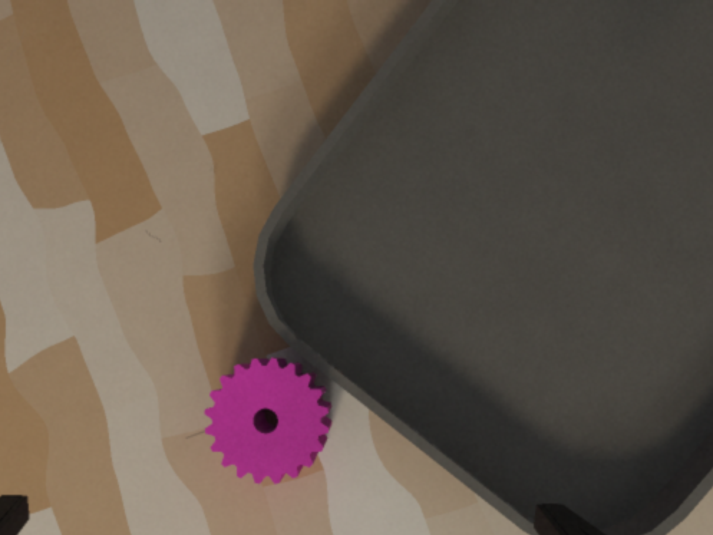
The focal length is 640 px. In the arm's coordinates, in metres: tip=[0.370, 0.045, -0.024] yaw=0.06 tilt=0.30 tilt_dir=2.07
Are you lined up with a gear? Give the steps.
Gear: pixel (253, 429)
Where the gripper would land: (307, 459)
Error right in the image ~ -0.017 m
Error up in the image ~ 0.008 m
Image right, in the arm's axes = (cos(yaw), sin(yaw)) = (cos(0.06), sin(0.06)) = (0.998, 0.060)
Image up, in the arm's axes = (-sin(yaw), cos(yaw)) = (-0.060, 0.998)
Move = error right * image right + error up * image up = -0.017 * (0.998, 0.060) + 0.008 * (-0.060, 0.998) = (-0.017, 0.007) m
Goal = tip + move = (0.370, 0.045) + (-0.017, 0.007) = (0.353, 0.052) m
Distance to move = sqrt((-0.017)**2 + 0.007**2) = 0.018 m
Lined up (within 0.02 m)? 0.018 < 0.02, so yes
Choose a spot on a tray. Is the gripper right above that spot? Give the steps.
Tray: pixel (528, 254)
Where the gripper would land: (307, 459)
Error right in the image ~ 0.066 m
Error up in the image ~ 0.062 m
Image right, in the arm's axes = (cos(yaw), sin(yaw)) = (cos(0.06), sin(0.06)) = (0.998, 0.060)
Image up, in the arm's axes = (-sin(yaw), cos(yaw)) = (-0.060, 0.998)
Move = error right * image right + error up * image up = 0.066 * (0.998, 0.060) + 0.062 * (-0.060, 0.998) = (0.062, 0.066) m
Goal = tip + move = (0.370, 0.045) + (0.062, 0.066) = (0.432, 0.111) m
Distance to move = sqrt(0.062**2 + 0.066**2) = 0.091 m
Lined up (within 0.02 m)? 0.091 >= 0.02, so no
